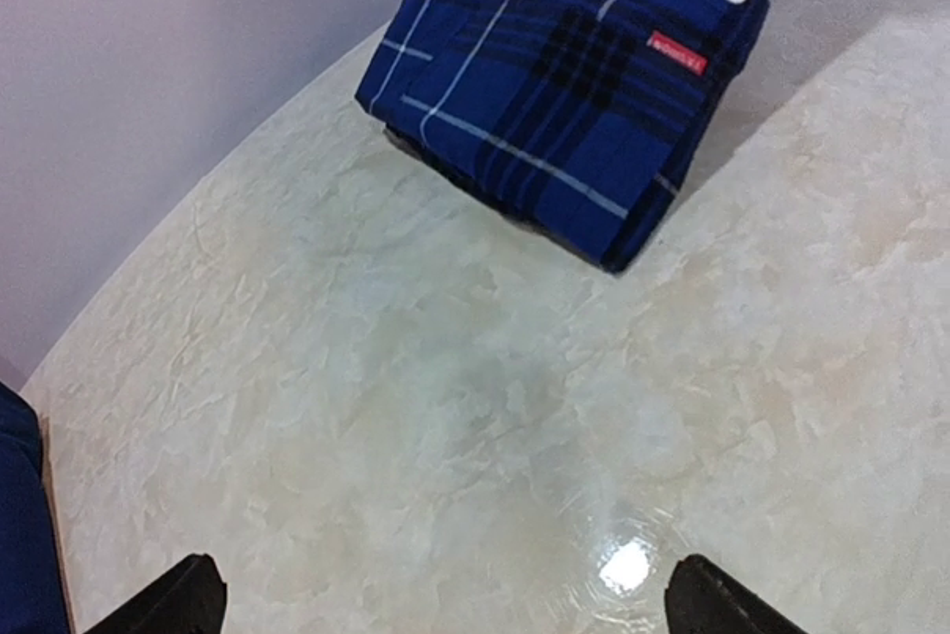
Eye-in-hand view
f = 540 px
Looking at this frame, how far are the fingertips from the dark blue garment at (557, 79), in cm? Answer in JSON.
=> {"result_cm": 20}
